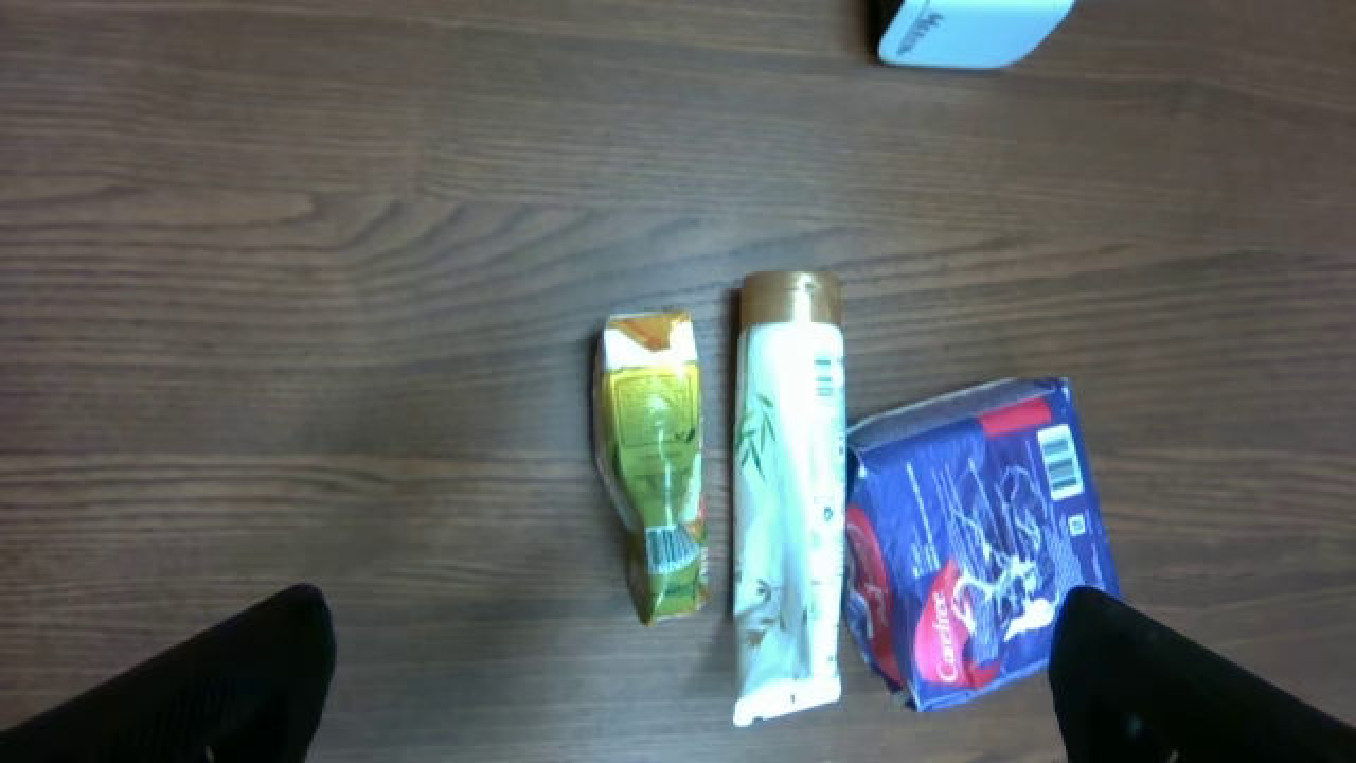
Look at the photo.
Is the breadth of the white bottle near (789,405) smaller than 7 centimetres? Yes.
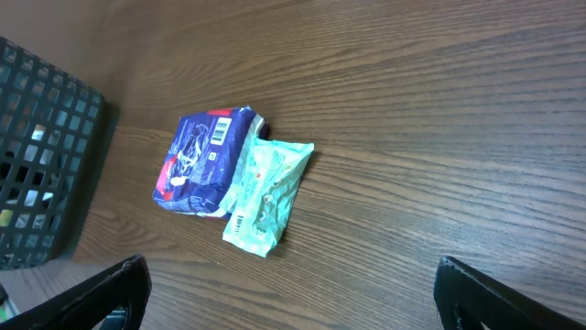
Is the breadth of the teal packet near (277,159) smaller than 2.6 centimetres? No.
